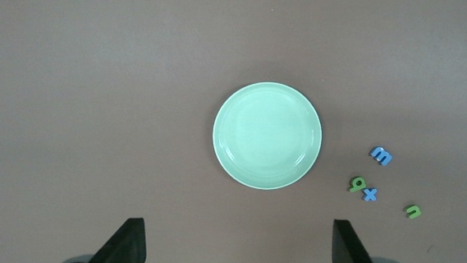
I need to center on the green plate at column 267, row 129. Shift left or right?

Right, as far as I can tell.

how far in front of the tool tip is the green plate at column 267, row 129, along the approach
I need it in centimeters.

About 44.2 cm.

